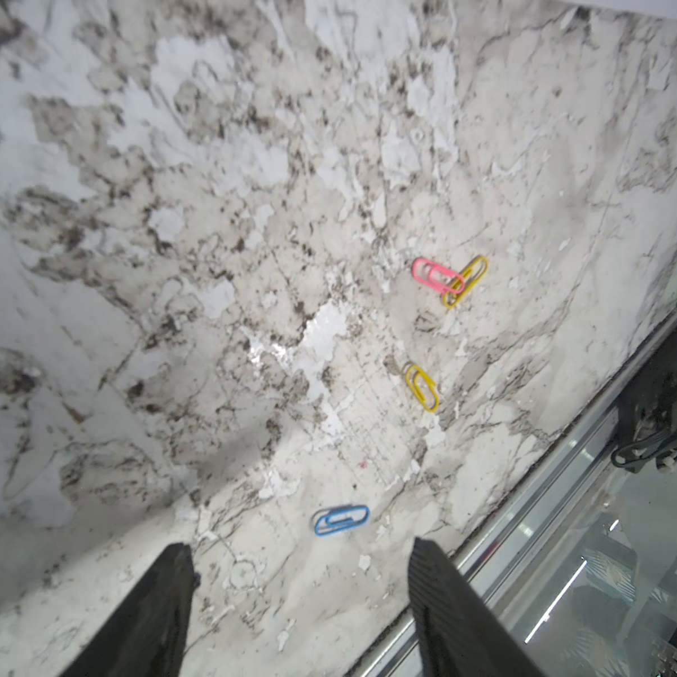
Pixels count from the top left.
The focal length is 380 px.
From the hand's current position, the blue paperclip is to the right.
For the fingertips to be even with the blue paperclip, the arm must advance 0.042 meters.
